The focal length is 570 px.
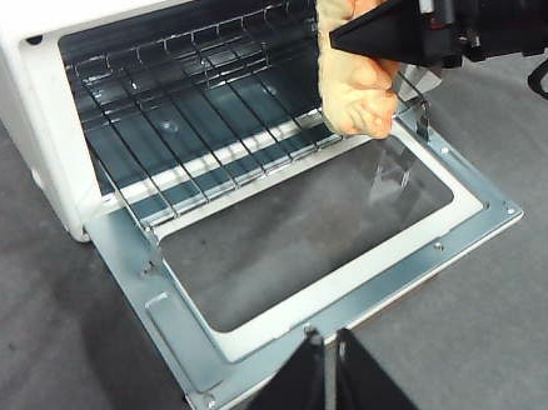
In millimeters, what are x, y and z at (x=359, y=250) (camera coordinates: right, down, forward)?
(69, 37, 451)

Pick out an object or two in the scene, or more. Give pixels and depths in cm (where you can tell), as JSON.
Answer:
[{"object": "bread", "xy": [358, 74], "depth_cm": 37.8}, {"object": "dropped door", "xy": [472, 224], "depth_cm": 42.5}, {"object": "rack", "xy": [198, 116]}]

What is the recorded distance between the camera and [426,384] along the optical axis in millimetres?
392

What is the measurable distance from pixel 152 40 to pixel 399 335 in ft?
1.066

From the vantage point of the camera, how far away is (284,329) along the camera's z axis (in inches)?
14.45

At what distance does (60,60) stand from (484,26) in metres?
0.233

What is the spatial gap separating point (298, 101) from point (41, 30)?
0.822 feet

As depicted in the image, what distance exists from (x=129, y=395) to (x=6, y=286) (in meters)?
0.119

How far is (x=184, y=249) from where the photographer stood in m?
0.444

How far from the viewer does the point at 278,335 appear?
1.192 ft

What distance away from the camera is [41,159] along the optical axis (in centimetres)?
34.2

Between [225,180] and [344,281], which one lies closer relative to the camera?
[344,281]

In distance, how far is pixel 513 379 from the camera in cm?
39.8

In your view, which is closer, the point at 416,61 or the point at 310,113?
the point at 416,61

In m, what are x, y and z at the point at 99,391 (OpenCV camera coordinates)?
(-0.110, 0.119, 0.374)

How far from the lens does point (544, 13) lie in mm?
309

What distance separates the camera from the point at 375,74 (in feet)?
1.231

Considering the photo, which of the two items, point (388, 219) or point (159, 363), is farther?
point (388, 219)
